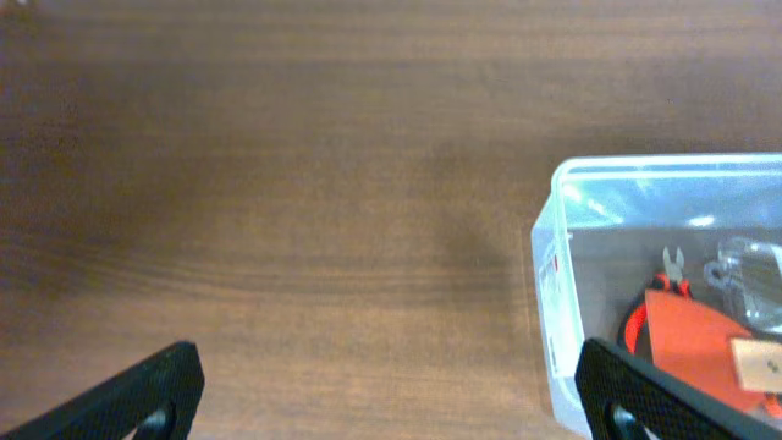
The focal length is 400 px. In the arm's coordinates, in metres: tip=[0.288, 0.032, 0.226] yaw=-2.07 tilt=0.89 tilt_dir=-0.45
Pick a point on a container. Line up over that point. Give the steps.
Container: pixel (633, 205)
Going straight down, the gripper lands at: (406, 389)
Gap right in the picture ≈ 0.185 m
Gap up in the picture ≈ 0.136 m
Picture right, in the arm's axes = (cos(yaw), sin(yaw)) = (cos(-2.07), sin(-2.07)) = (-0.479, -0.878)
Picture up, in the arm's axes = (-sin(yaw), cos(yaw)) = (0.878, -0.479)
Move = gap right × picture right + gap up × picture up = 0.185 × (-0.479, -0.878) + 0.136 × (0.878, -0.479) = (0.031, -0.228) m
New position = tip + move = (0.288, 0.032) + (0.031, -0.228) = (0.319, -0.196) m
Length of the move = √(0.031² + (-0.228)²) = 0.230 m
Lined up before moving (within 0.02 m)? 0.230 ≥ 0.02, so no
